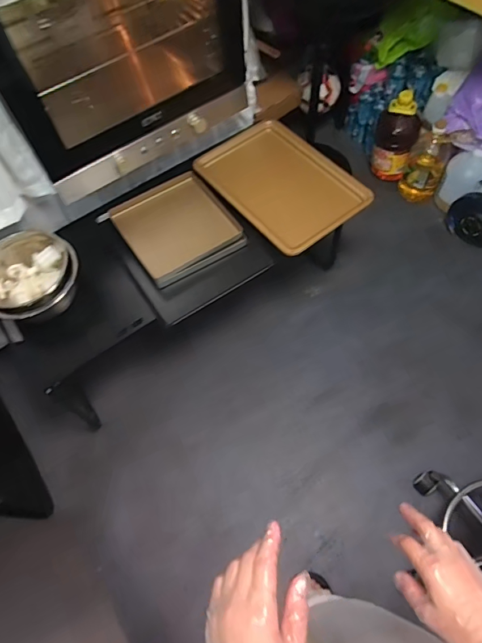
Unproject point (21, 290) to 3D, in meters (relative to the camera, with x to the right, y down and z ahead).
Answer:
(-0.573, -0.081, 1.117)

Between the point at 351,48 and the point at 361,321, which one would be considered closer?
the point at 361,321

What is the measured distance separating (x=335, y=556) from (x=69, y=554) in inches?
28.71

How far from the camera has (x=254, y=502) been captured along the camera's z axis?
1342 mm

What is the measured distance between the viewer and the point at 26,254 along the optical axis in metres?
1.24

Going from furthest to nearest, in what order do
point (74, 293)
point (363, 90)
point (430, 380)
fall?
point (363, 90)
point (430, 380)
point (74, 293)

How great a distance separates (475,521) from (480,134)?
1.53 m

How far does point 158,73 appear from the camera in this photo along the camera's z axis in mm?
1822

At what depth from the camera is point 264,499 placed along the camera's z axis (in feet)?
4.41

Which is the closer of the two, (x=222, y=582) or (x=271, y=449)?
(x=222, y=582)

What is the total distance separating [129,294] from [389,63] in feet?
5.69

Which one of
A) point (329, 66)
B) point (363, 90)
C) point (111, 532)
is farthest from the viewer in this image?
point (363, 90)

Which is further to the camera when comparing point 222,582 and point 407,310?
point 407,310

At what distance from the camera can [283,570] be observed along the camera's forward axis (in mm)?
1236

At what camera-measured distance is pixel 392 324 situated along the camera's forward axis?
1.72 metres

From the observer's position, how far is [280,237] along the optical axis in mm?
1250

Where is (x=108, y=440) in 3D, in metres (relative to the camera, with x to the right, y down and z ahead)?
(-0.441, 0.396, 1.423)

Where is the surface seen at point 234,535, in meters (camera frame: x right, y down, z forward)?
(-0.020, 0.646, 1.294)

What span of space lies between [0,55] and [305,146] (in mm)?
962

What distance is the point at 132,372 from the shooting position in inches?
56.20

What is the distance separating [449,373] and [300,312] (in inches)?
23.79

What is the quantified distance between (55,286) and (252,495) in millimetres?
861

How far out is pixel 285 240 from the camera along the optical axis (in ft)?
4.07
